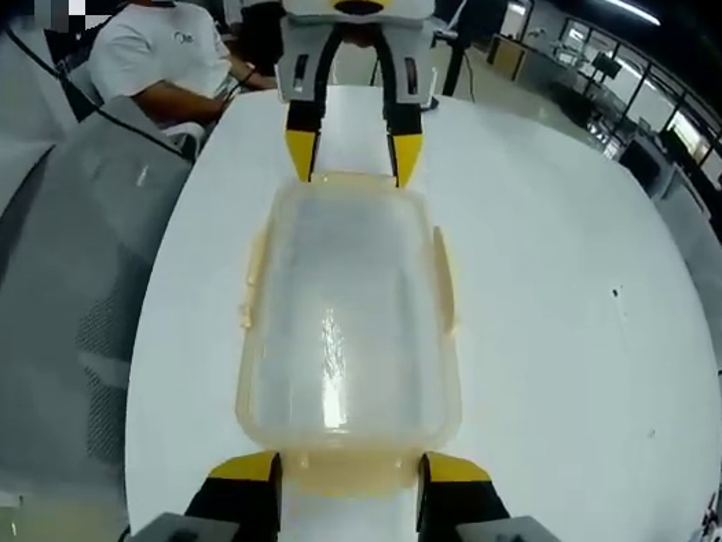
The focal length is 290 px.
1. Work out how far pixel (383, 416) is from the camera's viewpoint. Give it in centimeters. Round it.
17 cm
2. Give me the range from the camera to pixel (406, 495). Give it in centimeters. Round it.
17 cm
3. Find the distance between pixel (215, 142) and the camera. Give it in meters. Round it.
0.38 m
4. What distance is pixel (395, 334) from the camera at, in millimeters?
206 mm
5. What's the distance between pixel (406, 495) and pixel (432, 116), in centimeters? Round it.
56 cm
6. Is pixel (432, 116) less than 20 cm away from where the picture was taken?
no
